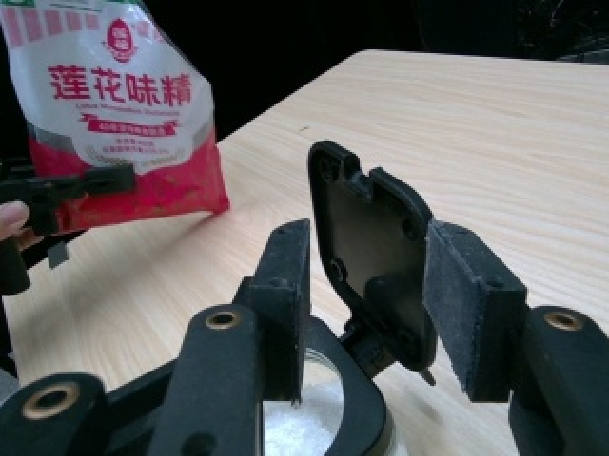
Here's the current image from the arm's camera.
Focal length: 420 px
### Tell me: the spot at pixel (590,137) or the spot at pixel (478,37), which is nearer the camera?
The spot at pixel (590,137)

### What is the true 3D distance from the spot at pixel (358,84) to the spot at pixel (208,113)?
10.5 in

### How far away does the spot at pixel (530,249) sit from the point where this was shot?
10.8 in

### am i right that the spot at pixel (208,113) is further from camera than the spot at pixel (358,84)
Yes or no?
No

